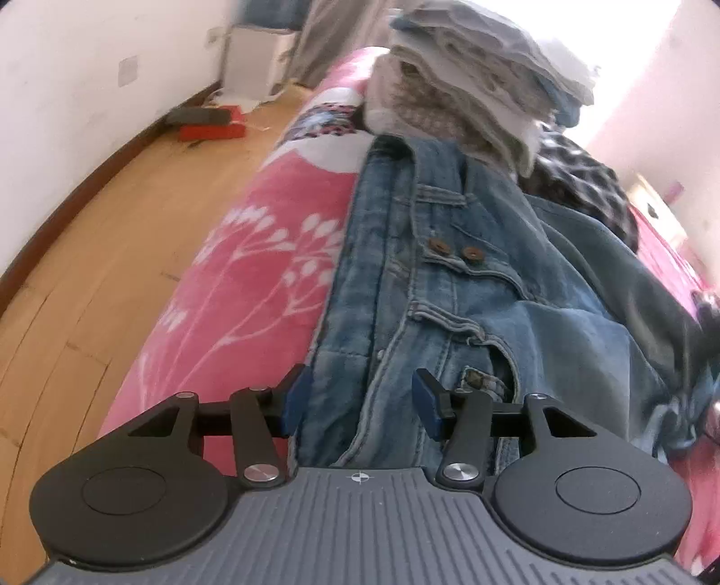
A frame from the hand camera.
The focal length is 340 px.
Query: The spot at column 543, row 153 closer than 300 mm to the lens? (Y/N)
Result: N.
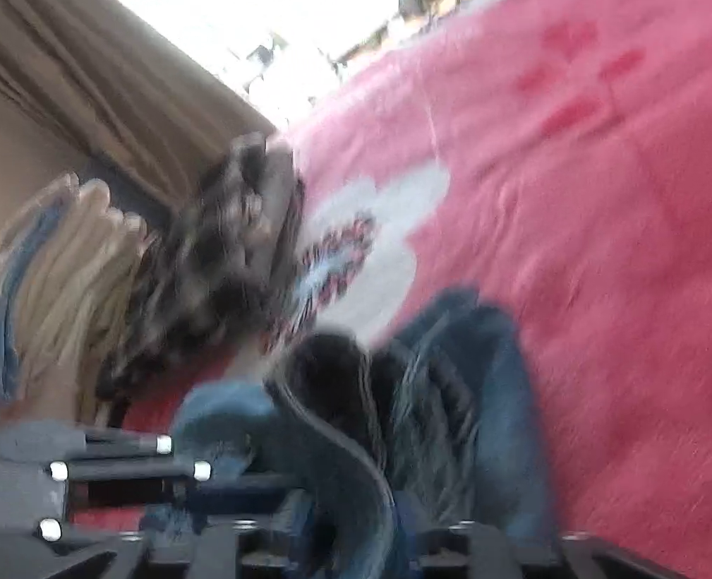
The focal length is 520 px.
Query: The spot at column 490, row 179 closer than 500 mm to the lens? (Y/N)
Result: Y.
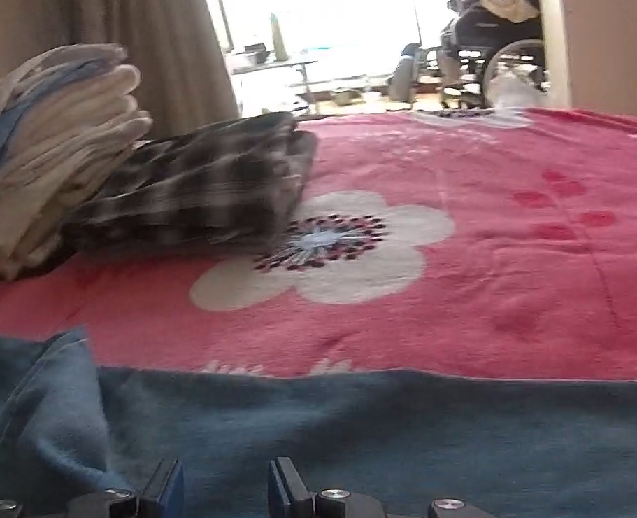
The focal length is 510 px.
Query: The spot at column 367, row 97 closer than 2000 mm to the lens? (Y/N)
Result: N.
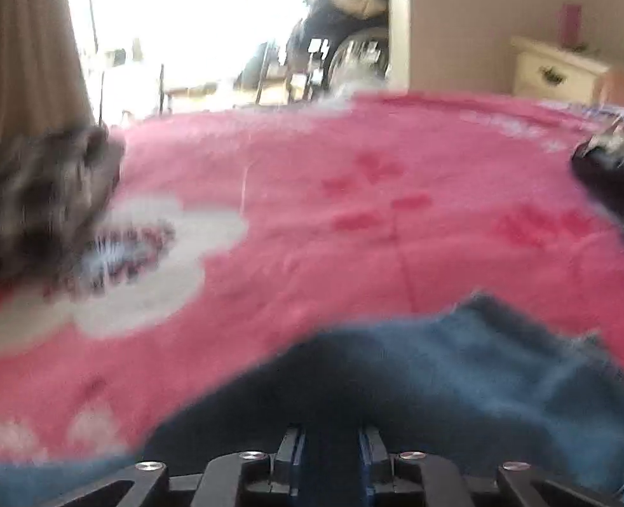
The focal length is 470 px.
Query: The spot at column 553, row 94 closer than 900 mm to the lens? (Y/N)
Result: N.
